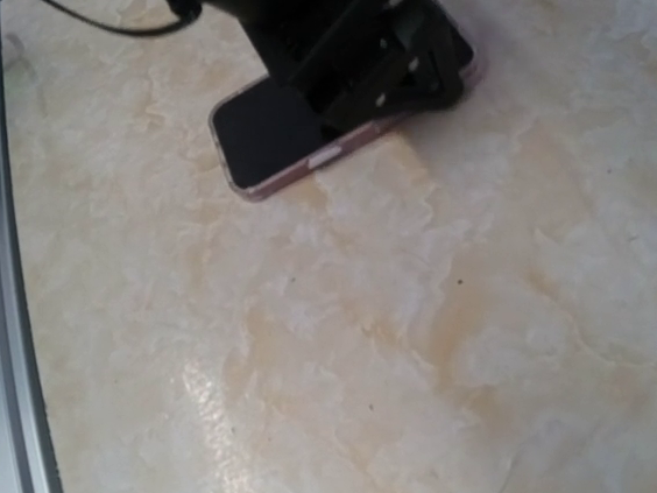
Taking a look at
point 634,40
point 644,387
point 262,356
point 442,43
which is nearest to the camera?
point 644,387

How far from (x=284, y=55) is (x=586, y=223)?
152 millimetres

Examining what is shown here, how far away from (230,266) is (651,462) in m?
0.21

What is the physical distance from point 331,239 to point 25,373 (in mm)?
191

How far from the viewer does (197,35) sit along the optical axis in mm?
407

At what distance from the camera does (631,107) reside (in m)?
0.28

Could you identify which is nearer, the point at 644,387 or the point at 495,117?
the point at 644,387

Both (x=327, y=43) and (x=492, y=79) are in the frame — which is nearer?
(x=327, y=43)

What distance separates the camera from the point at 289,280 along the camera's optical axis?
28.9cm

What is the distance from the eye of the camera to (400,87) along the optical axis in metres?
0.28

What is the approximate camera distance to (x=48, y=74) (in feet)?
1.48

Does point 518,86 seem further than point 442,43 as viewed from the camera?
Yes

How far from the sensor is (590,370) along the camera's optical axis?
0.744 feet

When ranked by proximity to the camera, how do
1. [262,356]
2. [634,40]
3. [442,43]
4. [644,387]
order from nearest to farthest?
[644,387], [442,43], [262,356], [634,40]

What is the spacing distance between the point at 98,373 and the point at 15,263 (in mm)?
115

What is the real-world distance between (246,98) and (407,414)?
0.21 meters

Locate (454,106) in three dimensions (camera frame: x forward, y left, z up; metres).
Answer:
(0.308, -0.067, 0.074)

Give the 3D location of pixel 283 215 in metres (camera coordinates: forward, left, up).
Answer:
(0.309, 0.023, 0.016)

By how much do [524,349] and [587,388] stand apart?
31 mm

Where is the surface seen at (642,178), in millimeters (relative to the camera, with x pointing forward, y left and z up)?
(257, -146, 32)

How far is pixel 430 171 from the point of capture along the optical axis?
0.29m

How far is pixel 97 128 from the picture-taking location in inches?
15.48

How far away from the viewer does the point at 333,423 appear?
0.817ft
